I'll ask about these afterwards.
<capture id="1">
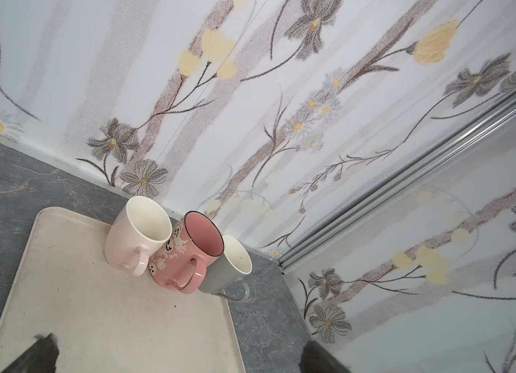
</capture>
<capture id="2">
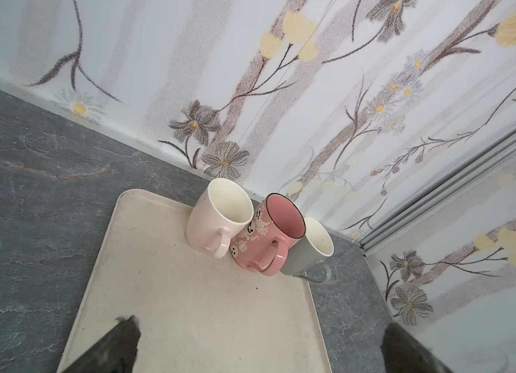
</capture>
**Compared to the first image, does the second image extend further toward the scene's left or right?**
left

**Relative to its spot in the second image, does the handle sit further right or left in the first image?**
left

